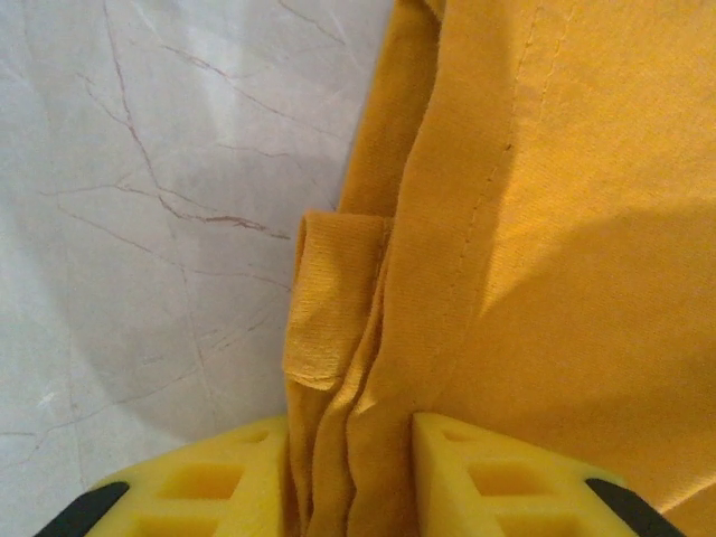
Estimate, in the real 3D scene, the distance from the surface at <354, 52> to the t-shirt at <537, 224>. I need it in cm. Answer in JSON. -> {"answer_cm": 4.8}
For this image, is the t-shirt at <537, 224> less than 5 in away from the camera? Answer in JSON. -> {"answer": true}
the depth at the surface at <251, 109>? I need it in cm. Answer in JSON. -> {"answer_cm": 8.1}
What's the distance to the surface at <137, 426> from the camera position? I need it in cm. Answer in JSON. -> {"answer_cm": 8.5}
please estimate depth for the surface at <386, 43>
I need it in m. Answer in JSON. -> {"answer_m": 0.079}
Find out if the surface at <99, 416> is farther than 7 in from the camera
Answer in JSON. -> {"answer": false}
